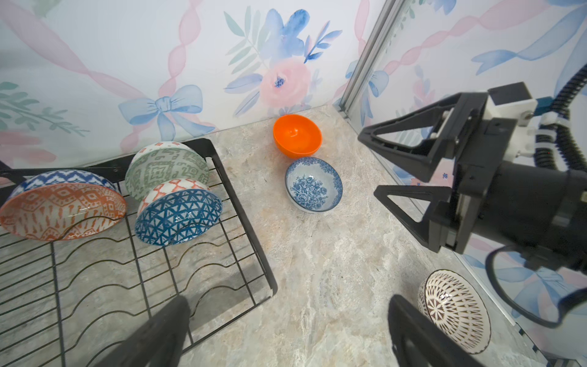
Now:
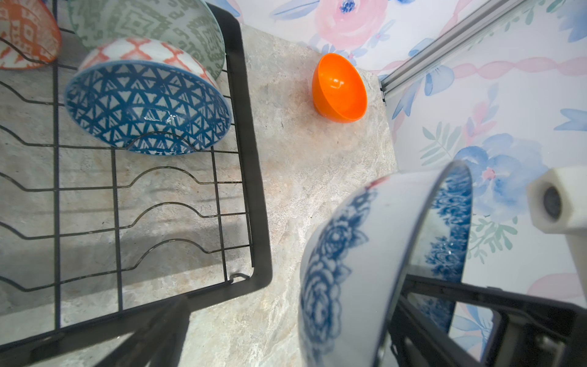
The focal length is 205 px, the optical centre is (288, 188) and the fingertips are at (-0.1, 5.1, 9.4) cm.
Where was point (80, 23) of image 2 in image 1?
[132, 190]
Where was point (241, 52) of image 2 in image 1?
[217, 154]
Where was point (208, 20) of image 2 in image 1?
[191, 152]
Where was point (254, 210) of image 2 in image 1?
[255, 248]
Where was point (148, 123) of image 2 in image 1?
[178, 223]
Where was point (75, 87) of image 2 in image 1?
[138, 223]
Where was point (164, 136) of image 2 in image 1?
[190, 226]
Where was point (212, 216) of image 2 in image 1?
[232, 264]
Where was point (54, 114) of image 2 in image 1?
[131, 242]
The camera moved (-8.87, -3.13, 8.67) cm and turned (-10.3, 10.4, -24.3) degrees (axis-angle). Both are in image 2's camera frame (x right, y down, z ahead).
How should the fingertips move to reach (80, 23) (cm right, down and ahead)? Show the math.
Same point in image 1: (132, 190)
Lens distortion: small, but non-square pixels can throw off triangulation
Depth by eye ≈ 16.7 cm
Right of the camera ≈ -16.9 cm
Down from the camera ≈ -12.7 cm
Offset = (right, down, depth) − fingertips = (-16.9, -12.7, 16.7) − (-0.1, 5.1, 9.4) = (-16.8, -17.8, 7.3) cm
Between the fingers? no
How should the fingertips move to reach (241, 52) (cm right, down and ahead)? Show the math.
Same point in image 1: (217, 154)
Lens distortion: small
With the camera's turn undone = (217, 154) rotated by (10.3, -10.4, 24.3) degrees = (199, 72)
Shift in x = 199 − 241 = -42 px
Pixels from centre = 199 − 288 = -89 px
Depth = (focal length × move right − pixels from centre × move ahead) ÷ shift = (205 × (-8.87) − (-89) × 8.67) ÷ (-42) = (-1818.35 − (-771.63)) ÷ (-42) = -1046.72 ÷ (-42) = 24.9 cm
Right of the camera ≈ -5.7 cm
Down from the camera ≈ -15.5 cm
Offset = (right, down, depth) − fingertips = (-5.7, -15.5, 24.9) − (-0.1, 5.1, 9.4) = (-5.6, -20.6, 15.5) cm
Between the fingers? no
